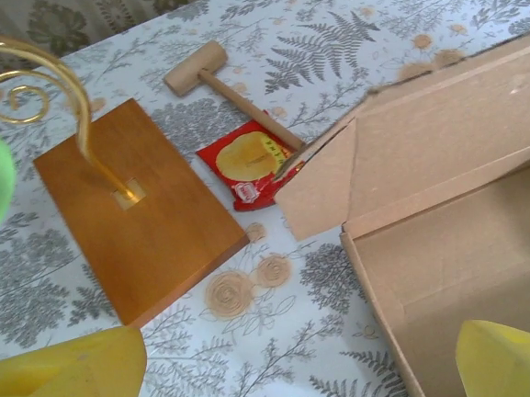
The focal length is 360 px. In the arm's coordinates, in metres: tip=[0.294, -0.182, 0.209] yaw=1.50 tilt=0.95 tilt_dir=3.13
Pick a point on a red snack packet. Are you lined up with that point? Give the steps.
Red snack packet: at (253, 160)
Spot straight below the gripper: (321, 381)
Gap right in the image ≈ -0.053 m
Gap up in the image ≈ 0.182 m
Image right, in the arm's axes = (cos(yaw), sin(yaw)) = (cos(1.50), sin(1.50)) = (0.071, 0.997)
Image up, in the arm's axes = (-sin(yaw), cos(yaw)) = (-0.997, 0.071)
Move = gap right · image right + gap up · image up = -0.053 · (0.071, 0.997) + 0.182 · (-0.997, 0.071) = (-0.185, -0.040) m
Target = tip + move = (0.294, -0.182) + (-0.185, -0.040) = (0.109, -0.222) m
Length of the move = √((-0.185)² + (-0.040)²) = 0.189 m
Lined up (within 0.02 m)? 0.189 ≥ 0.02, so no
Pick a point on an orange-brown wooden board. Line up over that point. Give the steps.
Orange-brown wooden board: at (134, 210)
Spot straight below the gripper: (321, 381)
Gap right in the image ≈ -0.161 m
Gap up in the image ≈ 0.139 m
Image right, in the arm's axes = (cos(yaw), sin(yaw)) = (cos(1.50), sin(1.50)) = (0.071, 0.997)
Image up, in the arm's axes = (-sin(yaw), cos(yaw)) = (-0.997, 0.071)
Move = gap right · image right + gap up · image up = -0.161 · (0.071, 0.997) + 0.139 · (-0.997, 0.071) = (-0.150, -0.151) m
Target = tip + move = (0.294, -0.182) + (-0.150, -0.151) = (0.144, -0.333) m
Length of the move = √((-0.150)² + (-0.151)²) = 0.213 m
Lined up already (within 0.02 m)? 0.213 ≥ 0.02, so no
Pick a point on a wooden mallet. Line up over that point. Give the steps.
Wooden mallet: at (197, 69)
Spot straight below the gripper: (321, 381)
Gap right in the image ≈ -0.120 m
Gap up in the image ≈ 0.303 m
Image right, in the arm's axes = (cos(yaw), sin(yaw)) = (cos(1.50), sin(1.50)) = (0.071, 0.997)
Image up, in the arm's axes = (-sin(yaw), cos(yaw)) = (-0.997, 0.071)
Move = gap right · image right + gap up · image up = -0.120 · (0.071, 0.997) + 0.303 · (-0.997, 0.071) = (-0.311, -0.098) m
Target = tip + move = (0.294, -0.182) + (-0.311, -0.098) = (-0.017, -0.280) m
Length of the move = √((-0.311)² + (-0.098)²) = 0.326 m
Lined up already (within 0.02 m)? 0.326 ≥ 0.02, so no
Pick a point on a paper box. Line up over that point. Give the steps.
Paper box: at (465, 229)
Spot straight below the gripper: (321, 381)
Gap right in the image ≈ 0.123 m
Gap up in the image ≈ 0.111 m
Image right, in the arm's axes = (cos(yaw), sin(yaw)) = (cos(1.50), sin(1.50)) = (0.071, 0.997)
Image up, in the arm's axes = (-sin(yaw), cos(yaw)) = (-0.997, 0.071)
Move = gap right · image right + gap up · image up = 0.123 · (0.071, 0.997) + 0.111 · (-0.997, 0.071) = (-0.102, 0.131) m
Target = tip + move = (0.294, -0.182) + (-0.102, 0.131) = (0.192, -0.051) m
Length of the move = √((-0.102)² + 0.131²) = 0.166 m
Lined up already (within 0.02 m)? 0.166 ≥ 0.02, so no
